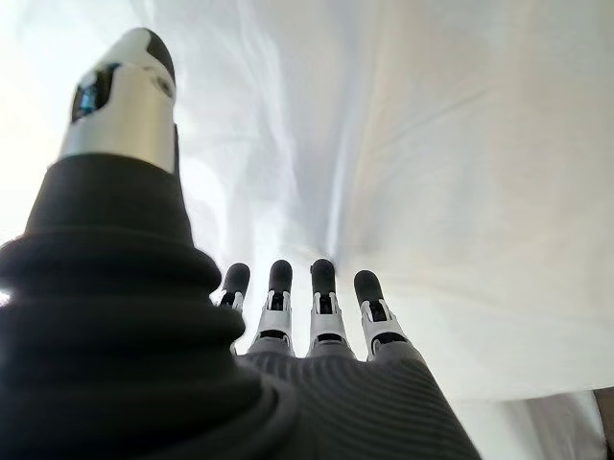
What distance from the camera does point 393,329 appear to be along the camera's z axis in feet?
0.33

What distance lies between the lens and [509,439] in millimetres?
334

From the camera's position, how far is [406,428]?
0.06 meters

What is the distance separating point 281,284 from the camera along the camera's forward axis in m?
0.13
